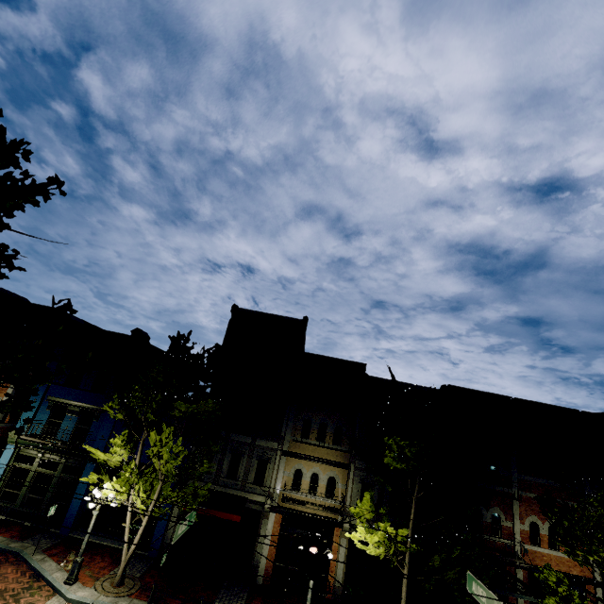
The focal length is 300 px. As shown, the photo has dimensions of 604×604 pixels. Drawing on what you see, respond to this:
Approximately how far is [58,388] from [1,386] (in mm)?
2946

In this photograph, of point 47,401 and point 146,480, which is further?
point 47,401

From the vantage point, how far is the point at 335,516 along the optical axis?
1691cm

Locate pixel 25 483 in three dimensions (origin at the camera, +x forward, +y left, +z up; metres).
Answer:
(17.14, 15.67, -10.31)

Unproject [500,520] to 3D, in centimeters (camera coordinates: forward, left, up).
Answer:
(1681, -1106, -1216)

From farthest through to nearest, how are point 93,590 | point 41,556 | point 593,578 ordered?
1. point 593,578
2. point 41,556
3. point 93,590

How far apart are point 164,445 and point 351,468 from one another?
33.7 ft

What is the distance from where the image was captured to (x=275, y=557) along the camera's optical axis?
16078 millimetres

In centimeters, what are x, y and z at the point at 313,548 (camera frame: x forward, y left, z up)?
(843, -33, -689)

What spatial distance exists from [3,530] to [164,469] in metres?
9.76

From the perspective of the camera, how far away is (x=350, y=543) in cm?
1630

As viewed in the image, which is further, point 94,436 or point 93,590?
point 94,436

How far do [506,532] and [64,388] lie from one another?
2737 cm

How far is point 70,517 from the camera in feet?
53.9

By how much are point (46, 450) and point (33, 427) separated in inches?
68.4

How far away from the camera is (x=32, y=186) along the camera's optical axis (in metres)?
2.52

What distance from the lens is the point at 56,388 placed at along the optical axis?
63.0 ft

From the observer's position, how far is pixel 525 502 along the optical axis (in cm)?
1706

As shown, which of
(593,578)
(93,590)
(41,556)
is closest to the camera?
(93,590)

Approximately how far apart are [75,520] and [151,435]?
7162 millimetres

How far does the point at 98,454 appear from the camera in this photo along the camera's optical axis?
45.8ft

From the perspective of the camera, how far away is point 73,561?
14.1m

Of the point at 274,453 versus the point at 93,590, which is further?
the point at 274,453
